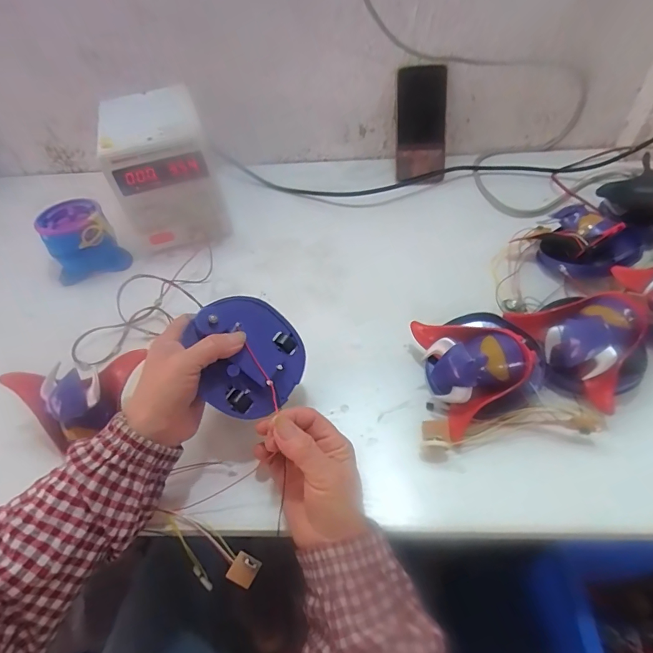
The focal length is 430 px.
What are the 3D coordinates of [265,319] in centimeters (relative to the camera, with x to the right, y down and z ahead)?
(-5.8, -0.6, 40.7)

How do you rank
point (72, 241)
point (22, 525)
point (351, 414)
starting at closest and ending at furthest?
point (22, 525)
point (351, 414)
point (72, 241)

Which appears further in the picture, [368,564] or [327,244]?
[327,244]

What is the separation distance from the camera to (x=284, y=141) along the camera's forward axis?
2.563ft

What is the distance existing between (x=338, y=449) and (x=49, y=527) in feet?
0.701

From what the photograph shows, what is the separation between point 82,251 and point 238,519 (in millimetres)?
400

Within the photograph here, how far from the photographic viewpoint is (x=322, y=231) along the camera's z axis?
0.602 m

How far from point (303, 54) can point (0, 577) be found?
67.3cm

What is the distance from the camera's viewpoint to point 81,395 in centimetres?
40.5

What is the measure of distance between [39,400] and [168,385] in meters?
0.162

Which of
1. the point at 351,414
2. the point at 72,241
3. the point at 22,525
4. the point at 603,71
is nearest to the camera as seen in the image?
the point at 22,525

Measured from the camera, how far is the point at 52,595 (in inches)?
11.88

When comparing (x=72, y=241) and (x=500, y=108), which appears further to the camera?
(x=500, y=108)

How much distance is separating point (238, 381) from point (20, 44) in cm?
57.1

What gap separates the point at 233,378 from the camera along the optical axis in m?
0.371

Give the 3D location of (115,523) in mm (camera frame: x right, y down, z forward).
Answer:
(-155, 144, 317)

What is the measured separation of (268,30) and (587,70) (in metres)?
0.472

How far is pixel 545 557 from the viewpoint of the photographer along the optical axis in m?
0.572

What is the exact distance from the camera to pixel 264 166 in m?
0.744

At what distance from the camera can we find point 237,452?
0.424 meters

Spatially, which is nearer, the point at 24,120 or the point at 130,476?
the point at 130,476

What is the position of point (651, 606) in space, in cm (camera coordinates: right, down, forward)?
(41.9, 36.1, 55.2)

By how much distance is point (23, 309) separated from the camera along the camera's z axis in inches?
23.20
